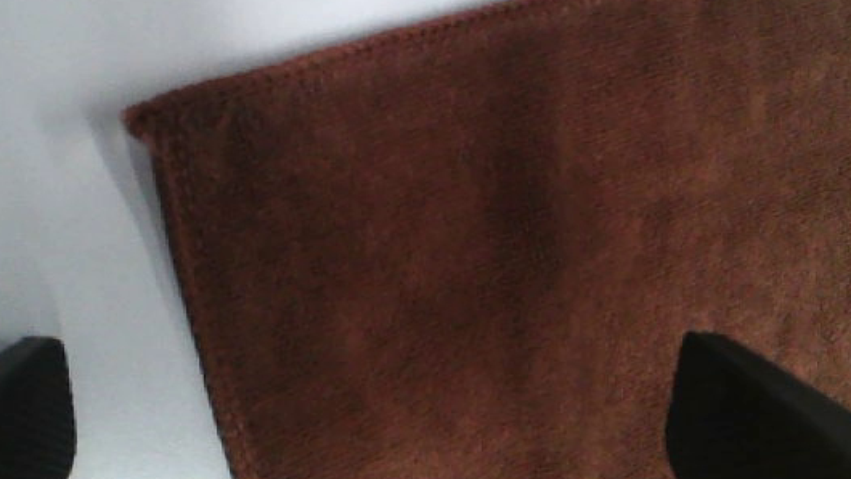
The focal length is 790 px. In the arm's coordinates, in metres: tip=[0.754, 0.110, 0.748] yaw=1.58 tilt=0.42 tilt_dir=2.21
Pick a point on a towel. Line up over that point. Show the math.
Towel: at (533, 317)
Where the gripper would land: (322, 344)
Gap right in the picture: about 0.044 m
Gap up in the picture: about 0.001 m
Picture right, in the arm's axes = (cos(yaw), sin(yaw)) = (cos(1.58), sin(1.58)) = (-0.009, 1.000)
Picture up, in the arm's axes = (-sin(yaw), cos(yaw)) = (-1.000, -0.009)
Move = gap right * picture right + gap up * picture up = 0.044 * (-0.009, 1.000) + 0.001 * (-1.000, -0.009) = (-0.001, 0.044) m
Goal = tip + move = (0.754, 0.110) + (-0.001, 0.044) = (0.753, 0.154) m
Distance to move = sqrt((-0.001)^2 + 0.044^2) = 0.044 m
Lined up before moving (within 0.02 m)? 0.044 >= 0.02, so no
